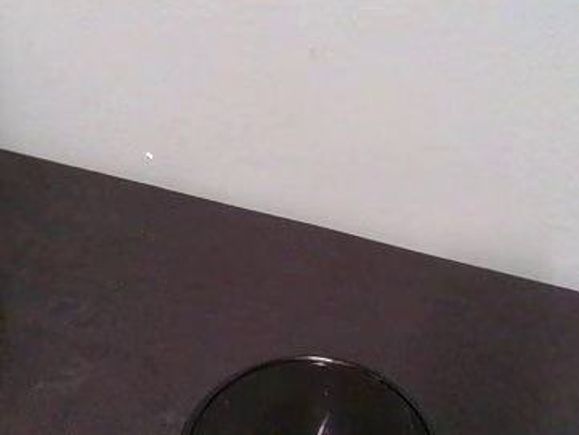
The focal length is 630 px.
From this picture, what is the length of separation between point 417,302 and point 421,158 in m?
0.07

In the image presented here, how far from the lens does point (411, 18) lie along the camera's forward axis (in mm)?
272

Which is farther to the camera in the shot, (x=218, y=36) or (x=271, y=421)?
(x=218, y=36)

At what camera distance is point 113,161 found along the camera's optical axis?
1.269 feet

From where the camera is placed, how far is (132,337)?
26.5 cm

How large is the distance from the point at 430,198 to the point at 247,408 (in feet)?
0.54

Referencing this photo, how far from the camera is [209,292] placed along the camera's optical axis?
0.29m

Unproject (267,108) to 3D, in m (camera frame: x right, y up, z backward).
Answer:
(-0.011, 0.054, -0.323)

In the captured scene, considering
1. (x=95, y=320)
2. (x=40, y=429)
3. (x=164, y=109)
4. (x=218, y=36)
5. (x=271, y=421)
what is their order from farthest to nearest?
1. (x=164, y=109)
2. (x=218, y=36)
3. (x=95, y=320)
4. (x=40, y=429)
5. (x=271, y=421)

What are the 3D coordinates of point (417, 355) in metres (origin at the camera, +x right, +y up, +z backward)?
(0.052, -0.056, -0.254)

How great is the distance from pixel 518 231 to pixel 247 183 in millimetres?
144

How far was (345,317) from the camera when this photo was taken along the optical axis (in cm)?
27.4

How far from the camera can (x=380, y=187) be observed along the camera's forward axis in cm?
31.7

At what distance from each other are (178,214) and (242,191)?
38 mm

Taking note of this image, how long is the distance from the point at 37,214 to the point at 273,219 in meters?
0.13

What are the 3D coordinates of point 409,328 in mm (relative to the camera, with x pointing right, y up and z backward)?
(51, -48, -267)

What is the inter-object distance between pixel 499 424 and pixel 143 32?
0.25 meters

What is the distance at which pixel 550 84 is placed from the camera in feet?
0.86

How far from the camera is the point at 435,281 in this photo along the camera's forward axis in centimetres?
29.3

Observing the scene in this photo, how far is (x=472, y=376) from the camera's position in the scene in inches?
9.61

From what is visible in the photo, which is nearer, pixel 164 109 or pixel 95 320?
pixel 95 320

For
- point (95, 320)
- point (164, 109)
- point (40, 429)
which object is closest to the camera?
point (40, 429)

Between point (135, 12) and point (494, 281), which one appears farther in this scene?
point (135, 12)
